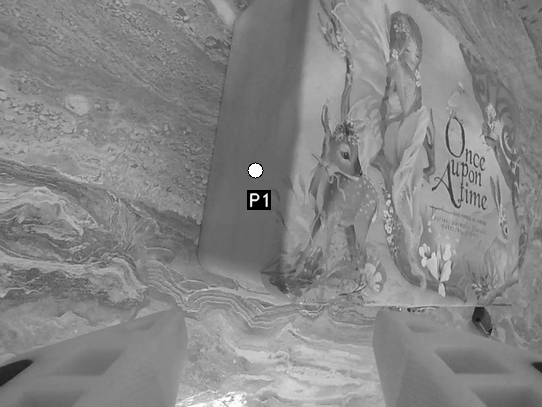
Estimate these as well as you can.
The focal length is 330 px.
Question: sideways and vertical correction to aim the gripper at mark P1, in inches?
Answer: left 0.5 inches, up 0.7 inches

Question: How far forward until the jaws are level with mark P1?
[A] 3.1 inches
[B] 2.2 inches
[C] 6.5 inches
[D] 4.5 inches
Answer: [A] 3.1 inches

